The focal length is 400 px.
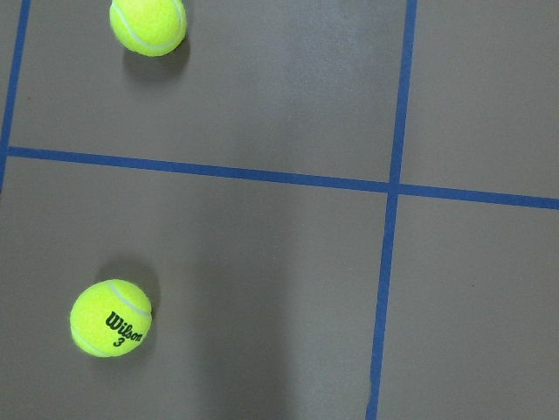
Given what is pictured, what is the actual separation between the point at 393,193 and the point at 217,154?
0.583ft

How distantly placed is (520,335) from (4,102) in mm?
566

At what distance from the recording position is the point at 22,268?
1.356 feet

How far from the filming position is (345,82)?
0.40 m

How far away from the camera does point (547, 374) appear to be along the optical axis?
0.37 meters

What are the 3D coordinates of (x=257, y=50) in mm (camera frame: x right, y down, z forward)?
(-23, -159, 406)

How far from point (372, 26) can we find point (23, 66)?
0.37 m

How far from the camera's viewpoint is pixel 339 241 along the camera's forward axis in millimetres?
391

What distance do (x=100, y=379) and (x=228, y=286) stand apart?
159 mm

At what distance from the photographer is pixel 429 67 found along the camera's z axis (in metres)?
0.39

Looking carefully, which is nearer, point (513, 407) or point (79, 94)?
point (513, 407)

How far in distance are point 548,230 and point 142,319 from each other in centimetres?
38.3

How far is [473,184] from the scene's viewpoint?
38.4cm

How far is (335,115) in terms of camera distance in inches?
15.63

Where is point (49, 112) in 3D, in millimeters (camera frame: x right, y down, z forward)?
(-240, -100, 420)

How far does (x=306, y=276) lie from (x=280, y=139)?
136 mm

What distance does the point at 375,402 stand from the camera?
0.38m

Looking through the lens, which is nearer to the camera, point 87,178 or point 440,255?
point 440,255

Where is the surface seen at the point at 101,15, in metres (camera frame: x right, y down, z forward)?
(-0.186, -0.202, 0.421)

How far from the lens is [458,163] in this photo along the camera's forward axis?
0.39 metres
